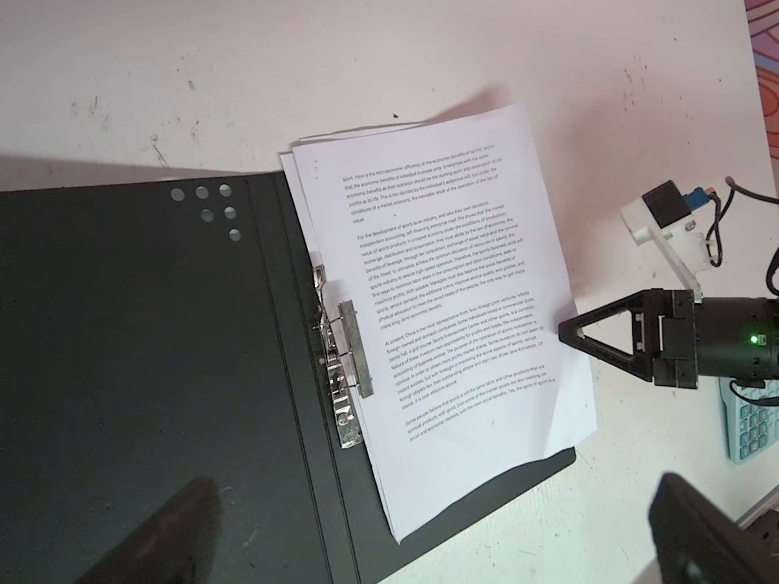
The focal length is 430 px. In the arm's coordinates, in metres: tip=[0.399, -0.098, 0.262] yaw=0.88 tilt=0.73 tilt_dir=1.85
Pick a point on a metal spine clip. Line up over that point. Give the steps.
Metal spine clip: at (349, 380)
Spot straight below the gripper: (265, 374)
Error right in the image ≈ 0.062 m
Error up in the image ≈ -0.007 m
Image right, in the arm's axes = (cos(yaw), sin(yaw)) = (cos(0.88), sin(0.88)) = (0.637, 0.771)
Image up, in the arm's axes = (-sin(yaw), cos(yaw)) = (-0.771, 0.637)
Move = error right · image right + error up · image up = 0.062 · (0.637, 0.771) + (-0.007) · (-0.771, 0.637) = (0.045, 0.043) m
New position = tip + move = (0.399, -0.098) + (0.045, 0.043) = (0.444, -0.055) m
Length of the move = √(0.045² + 0.043²) = 0.062 m
Lined up to begin with (within 0.02 m)? 0.062 ≥ 0.02, so no
